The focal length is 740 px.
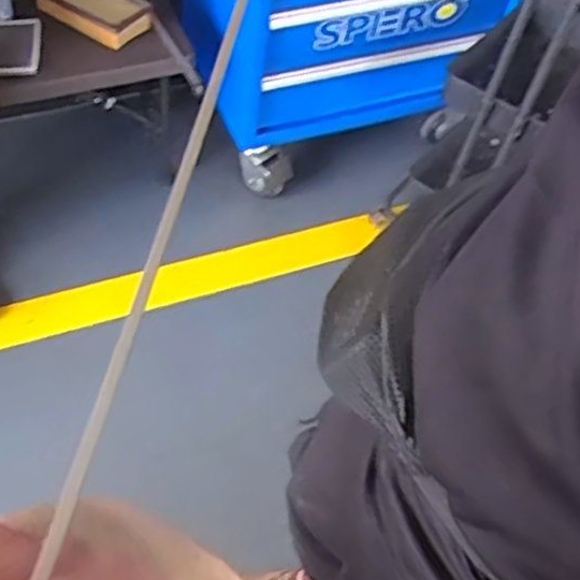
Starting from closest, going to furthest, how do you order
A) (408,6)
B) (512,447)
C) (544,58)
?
(512,447) < (544,58) < (408,6)

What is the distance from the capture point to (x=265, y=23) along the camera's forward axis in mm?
1450

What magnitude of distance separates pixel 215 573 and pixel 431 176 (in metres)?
1.56

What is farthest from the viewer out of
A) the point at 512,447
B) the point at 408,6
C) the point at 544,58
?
the point at 408,6

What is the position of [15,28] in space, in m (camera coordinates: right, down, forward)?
(-0.576, -0.550, 1.470)

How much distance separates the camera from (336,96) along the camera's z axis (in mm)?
1682

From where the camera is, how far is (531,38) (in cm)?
135.1

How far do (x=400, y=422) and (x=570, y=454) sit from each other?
0.419 ft

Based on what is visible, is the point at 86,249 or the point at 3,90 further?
the point at 86,249

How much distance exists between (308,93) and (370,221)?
354 millimetres

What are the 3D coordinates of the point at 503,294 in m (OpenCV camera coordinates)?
(0.096, 0.001, 0.356)

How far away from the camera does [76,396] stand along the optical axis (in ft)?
5.28

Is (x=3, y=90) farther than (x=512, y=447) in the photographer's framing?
Yes

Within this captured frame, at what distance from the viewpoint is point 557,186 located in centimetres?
34.4

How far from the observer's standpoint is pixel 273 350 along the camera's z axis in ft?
5.67

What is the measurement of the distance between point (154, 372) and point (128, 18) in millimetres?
757

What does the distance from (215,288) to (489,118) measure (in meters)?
0.67

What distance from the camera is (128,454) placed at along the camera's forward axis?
63.58 inches

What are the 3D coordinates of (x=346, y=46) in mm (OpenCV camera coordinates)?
(118, -525, 1596)

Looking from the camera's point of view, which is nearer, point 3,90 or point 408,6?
point 3,90

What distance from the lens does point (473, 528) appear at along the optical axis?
1.245 feet

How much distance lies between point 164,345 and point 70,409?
9.99 inches

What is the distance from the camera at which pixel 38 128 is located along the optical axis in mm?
1831
